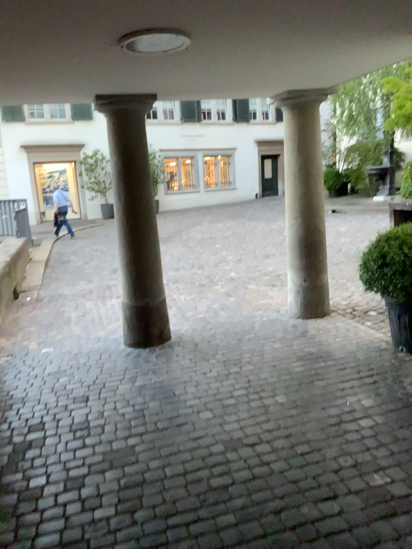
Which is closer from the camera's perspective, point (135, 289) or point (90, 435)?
point (90, 435)

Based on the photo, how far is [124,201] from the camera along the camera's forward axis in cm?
398

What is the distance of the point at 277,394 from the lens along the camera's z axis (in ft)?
10.2

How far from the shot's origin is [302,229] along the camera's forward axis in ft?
14.7

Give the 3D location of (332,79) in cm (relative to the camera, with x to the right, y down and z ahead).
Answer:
(94, -140, 337)

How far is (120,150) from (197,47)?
5.44ft

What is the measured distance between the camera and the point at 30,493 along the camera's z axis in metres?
2.27

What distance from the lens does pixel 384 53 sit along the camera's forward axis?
9.05ft

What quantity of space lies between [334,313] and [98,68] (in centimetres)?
336

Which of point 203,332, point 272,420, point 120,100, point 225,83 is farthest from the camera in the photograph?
point 203,332

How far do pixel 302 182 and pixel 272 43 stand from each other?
2122 millimetres

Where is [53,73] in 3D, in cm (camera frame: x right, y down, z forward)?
(-89, -116, 270)

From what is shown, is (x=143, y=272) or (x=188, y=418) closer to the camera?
(x=188, y=418)

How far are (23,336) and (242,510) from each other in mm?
3538

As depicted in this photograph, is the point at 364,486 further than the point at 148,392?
No

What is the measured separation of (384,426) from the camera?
261cm

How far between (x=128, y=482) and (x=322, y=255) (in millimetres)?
3022

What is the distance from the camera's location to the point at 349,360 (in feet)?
11.7

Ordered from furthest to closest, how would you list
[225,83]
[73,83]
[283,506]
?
[225,83]
[73,83]
[283,506]

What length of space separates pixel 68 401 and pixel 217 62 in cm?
247

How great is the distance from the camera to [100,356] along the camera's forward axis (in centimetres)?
412

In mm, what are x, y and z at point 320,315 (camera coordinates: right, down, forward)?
(1167, 476, 4648)

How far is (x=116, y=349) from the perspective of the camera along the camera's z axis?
425cm
